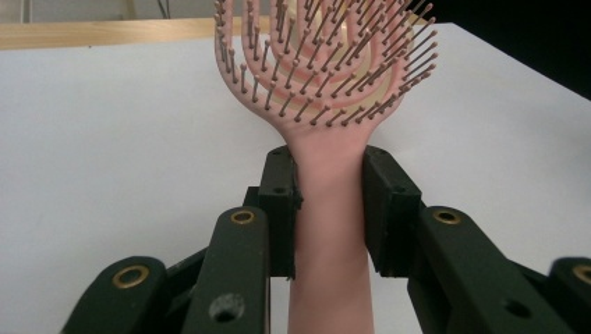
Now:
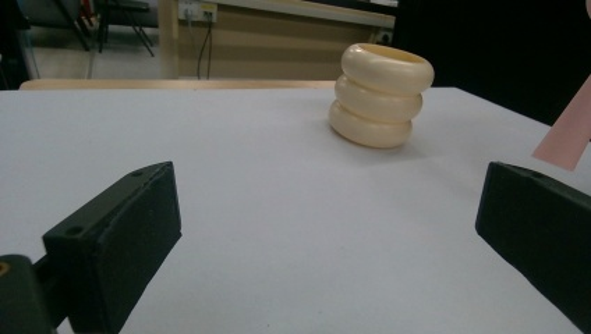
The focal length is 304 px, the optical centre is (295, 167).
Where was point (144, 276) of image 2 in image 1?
on the gripper
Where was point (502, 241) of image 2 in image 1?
on the gripper
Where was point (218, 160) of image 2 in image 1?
[88, 191]
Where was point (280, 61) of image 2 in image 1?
out of view
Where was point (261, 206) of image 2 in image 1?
hidden
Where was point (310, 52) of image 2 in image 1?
out of view
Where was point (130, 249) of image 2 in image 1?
on the gripper
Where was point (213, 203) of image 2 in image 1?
[57, 286]
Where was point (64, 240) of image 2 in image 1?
on the gripper
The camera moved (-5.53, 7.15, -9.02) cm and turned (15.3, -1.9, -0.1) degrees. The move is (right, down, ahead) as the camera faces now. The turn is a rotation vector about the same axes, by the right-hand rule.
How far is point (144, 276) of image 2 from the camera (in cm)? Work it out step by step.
In image 1: it moves with the camera, so can't triangulate
Estimated depth ≈ 7.1 cm
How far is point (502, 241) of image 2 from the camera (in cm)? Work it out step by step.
In image 1: it moves with the camera, so can't triangulate
Estimated depth ≈ 8.3 cm
